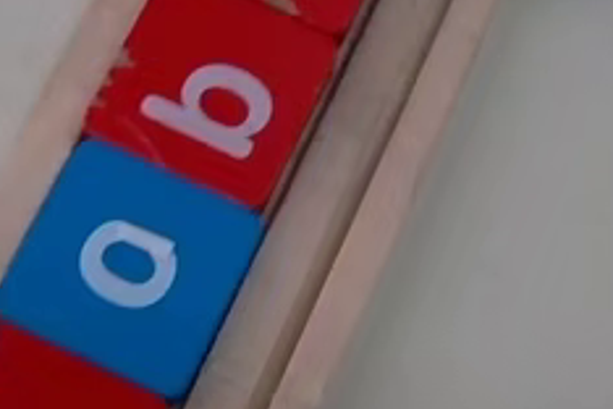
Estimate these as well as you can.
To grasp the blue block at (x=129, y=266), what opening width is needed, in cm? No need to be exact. 3 centimeters
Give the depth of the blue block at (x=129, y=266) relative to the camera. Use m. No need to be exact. Approximately 0.15 meters.
